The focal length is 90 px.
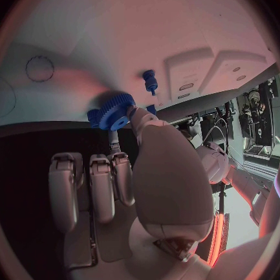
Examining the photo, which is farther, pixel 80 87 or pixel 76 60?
pixel 80 87

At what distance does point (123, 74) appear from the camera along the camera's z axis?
8.5 cm

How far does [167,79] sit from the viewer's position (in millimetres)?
104

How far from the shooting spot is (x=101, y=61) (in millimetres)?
59

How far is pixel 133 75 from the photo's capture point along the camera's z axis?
0.090 meters

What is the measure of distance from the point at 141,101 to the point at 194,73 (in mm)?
101

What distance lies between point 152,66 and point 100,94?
0.230 ft

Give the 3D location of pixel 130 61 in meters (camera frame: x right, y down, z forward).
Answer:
(-0.008, -0.059, 0.070)

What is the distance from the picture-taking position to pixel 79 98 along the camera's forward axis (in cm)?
9.1

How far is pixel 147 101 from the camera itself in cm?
17.5

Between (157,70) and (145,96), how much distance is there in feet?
0.203

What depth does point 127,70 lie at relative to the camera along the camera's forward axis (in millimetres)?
80

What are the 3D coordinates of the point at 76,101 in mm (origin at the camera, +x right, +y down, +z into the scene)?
(-82, -42, 92)

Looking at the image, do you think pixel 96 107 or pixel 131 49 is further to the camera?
pixel 96 107

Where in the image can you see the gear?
[112, 114]

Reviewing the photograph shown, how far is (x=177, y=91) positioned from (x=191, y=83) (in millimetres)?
27

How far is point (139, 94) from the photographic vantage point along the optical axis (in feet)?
0.455

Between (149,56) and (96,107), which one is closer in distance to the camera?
(149,56)
